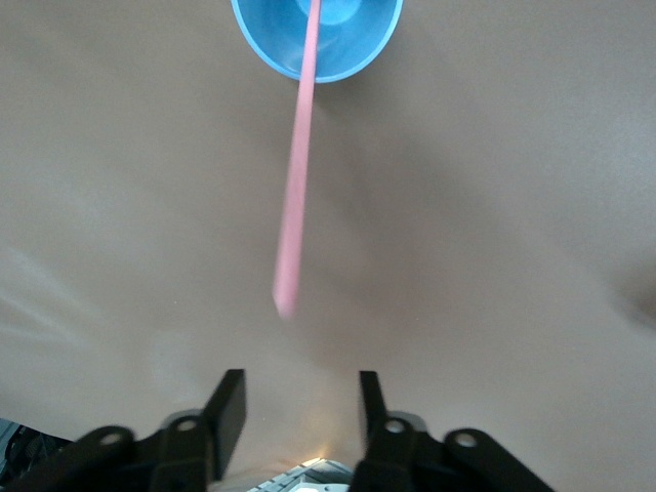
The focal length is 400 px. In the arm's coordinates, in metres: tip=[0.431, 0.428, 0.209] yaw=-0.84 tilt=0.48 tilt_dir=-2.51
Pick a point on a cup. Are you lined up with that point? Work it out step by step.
Cup: at (347, 41)
Going straight down, the gripper lands at: (326, 178)
Gap right in the picture ≈ 0.017 m
Gap up in the picture ≈ 0.111 m
Picture right, in the arm's axes = (cos(yaw), sin(yaw)) = (cos(-0.84), sin(-0.84)) = (0.667, -0.745)
Picture up, in the arm's axes = (-sin(yaw), cos(yaw)) = (0.745, 0.667)
Move = gap right × picture right + gap up × picture up = 0.017 × (0.667, -0.745) + 0.111 × (0.745, 0.667) = (0.094, 0.061) m
New position = tip + move = (0.431, 0.428) + (0.094, 0.061) = (0.525, 0.489) m
Distance to move = √(0.094² + 0.061²) = 0.112 m
Lined up (within 0.02 m)? 0.112 ≥ 0.02, so no
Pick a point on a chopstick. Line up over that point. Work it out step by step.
Chopstick: at (294, 195)
Going straight down, the gripper lands at: (326, 178)
Gap right in the picture ≈ -0.004 m
Gap up in the picture ≈ 0.069 m (measured in the arm's xy plane; from this camera angle, the point appears below the landing spot)
Picture right, in the arm's axes = (cos(yaw), sin(yaw)) = (cos(-0.84), sin(-0.84)) = (0.667, -0.745)
Picture up, in the arm's axes = (-sin(yaw), cos(yaw)) = (0.745, 0.667)
Move = gap right × picture right + gap up × picture up = -0.004 × (0.667, -0.745) + 0.069 × (0.745, 0.667) = (0.049, 0.049) m
New position = tip + move = (0.431, 0.428) + (0.049, 0.049) = (0.480, 0.477) m
Distance to move = √(0.049² + 0.049²) = 0.069 m
Lined up to begin with (within 0.02 m)? 0.069 ≥ 0.02, so no
